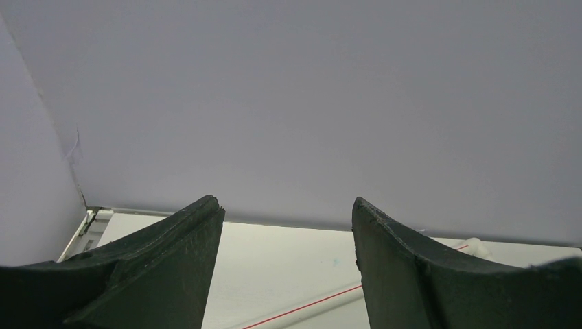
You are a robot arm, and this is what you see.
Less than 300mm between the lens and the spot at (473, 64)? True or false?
False.
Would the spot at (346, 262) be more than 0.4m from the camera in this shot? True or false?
True.
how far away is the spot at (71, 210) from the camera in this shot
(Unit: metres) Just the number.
0.536
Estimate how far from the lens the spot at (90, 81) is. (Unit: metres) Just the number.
0.415
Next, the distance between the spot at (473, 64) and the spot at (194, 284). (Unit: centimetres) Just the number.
46.7
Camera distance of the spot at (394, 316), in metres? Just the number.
0.081
